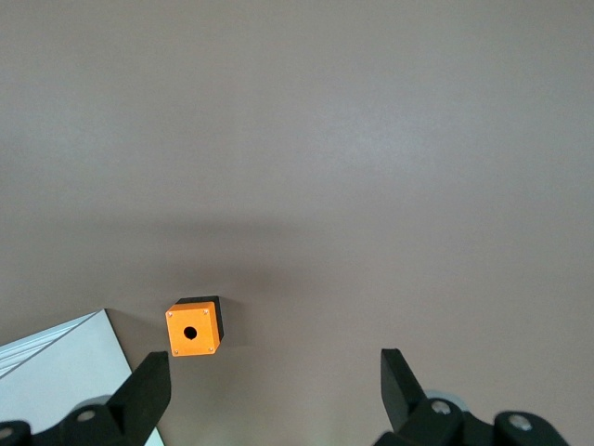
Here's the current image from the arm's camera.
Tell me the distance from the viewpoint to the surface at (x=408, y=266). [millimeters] 610 mm
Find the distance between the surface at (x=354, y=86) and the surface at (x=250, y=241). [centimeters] 30.4 cm
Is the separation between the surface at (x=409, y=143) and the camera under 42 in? Yes
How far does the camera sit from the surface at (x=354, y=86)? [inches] 22.5 in
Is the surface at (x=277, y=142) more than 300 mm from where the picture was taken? Yes
